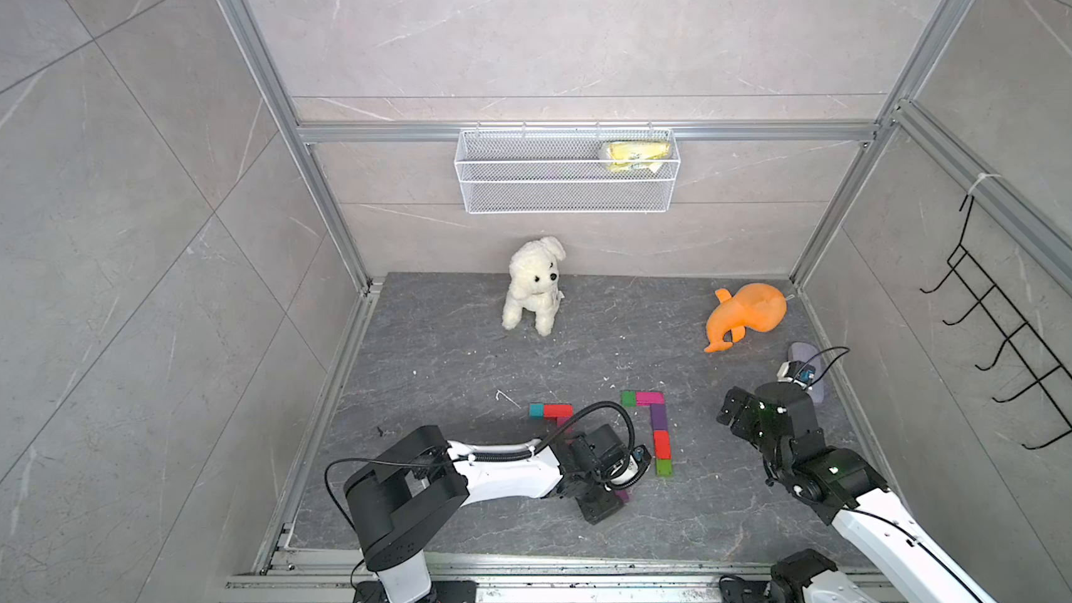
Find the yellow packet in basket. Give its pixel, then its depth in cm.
(625, 155), 86.6 cm
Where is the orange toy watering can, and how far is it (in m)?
(760, 307), 1.074 m
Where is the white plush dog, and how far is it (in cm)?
(534, 277), 98.5 cm
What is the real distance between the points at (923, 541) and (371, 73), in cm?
108.2
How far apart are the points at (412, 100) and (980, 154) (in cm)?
100.4
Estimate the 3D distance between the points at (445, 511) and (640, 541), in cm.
49.3
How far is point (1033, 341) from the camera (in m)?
0.662
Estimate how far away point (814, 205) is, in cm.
110.1
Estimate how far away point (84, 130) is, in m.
0.540
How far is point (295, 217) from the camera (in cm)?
97.4
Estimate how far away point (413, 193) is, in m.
1.068
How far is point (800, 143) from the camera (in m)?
0.978
